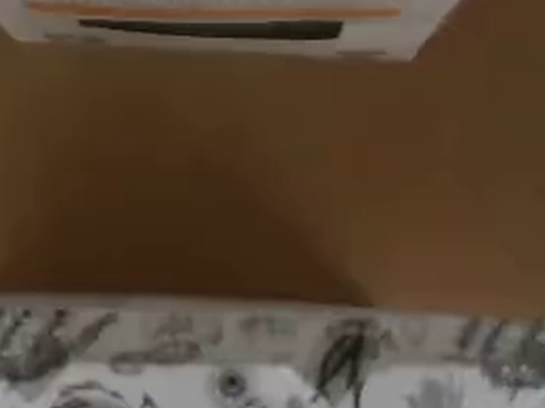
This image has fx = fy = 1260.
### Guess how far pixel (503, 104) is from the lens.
387 mm.

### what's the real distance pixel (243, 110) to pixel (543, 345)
201 mm.

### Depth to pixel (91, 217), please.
375 mm.

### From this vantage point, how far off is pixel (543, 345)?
191 mm.

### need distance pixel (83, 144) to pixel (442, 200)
109 mm.

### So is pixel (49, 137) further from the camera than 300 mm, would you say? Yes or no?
Yes.

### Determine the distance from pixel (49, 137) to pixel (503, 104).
136 mm.

